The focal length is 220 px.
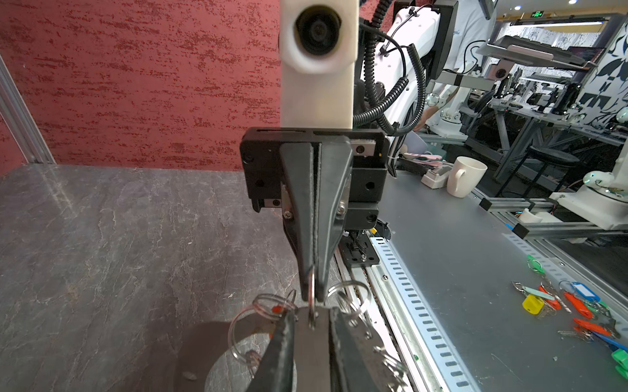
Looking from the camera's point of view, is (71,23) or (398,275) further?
(71,23)

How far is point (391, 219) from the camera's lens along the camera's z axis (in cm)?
56.0

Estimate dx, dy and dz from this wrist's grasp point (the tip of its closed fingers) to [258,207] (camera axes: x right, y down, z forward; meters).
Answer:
(-0.042, -0.041, 0.083)

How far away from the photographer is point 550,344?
1.141 feet

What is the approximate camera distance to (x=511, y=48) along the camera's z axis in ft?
1.563

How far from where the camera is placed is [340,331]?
0.236 ft

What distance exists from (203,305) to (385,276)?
1.011ft

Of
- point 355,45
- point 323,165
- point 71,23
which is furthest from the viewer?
point 71,23

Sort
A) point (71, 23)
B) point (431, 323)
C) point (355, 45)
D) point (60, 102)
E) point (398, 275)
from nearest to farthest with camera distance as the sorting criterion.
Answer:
point (355, 45) → point (431, 323) → point (398, 275) → point (71, 23) → point (60, 102)

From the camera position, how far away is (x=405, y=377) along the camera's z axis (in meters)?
0.288

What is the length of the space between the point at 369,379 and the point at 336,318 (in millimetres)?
22

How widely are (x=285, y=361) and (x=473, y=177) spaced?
2.520 feet

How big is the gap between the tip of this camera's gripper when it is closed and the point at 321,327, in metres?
0.049

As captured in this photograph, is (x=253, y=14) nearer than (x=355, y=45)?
No

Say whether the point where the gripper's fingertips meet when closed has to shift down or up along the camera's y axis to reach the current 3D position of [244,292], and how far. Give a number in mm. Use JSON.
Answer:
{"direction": "down", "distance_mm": 94}

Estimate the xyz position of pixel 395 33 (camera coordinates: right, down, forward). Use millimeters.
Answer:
(142, -253, 371)

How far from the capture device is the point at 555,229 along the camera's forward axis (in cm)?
59.5

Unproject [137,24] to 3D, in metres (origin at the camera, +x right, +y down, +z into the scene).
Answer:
(-0.391, -0.357, 0.496)

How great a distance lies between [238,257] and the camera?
1.323 ft

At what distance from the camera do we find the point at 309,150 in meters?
0.132

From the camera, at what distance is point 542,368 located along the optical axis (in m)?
0.317

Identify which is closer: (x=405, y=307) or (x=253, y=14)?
(x=405, y=307)

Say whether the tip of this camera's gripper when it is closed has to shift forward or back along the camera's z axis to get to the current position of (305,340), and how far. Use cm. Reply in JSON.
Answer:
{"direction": "back", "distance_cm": 1.9}

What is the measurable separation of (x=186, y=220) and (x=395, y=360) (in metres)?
0.437

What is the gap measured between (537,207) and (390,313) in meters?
0.672

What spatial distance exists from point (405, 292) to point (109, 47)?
80.2cm

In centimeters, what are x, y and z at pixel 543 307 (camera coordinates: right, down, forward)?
(41.8, 19.0, 39.7)
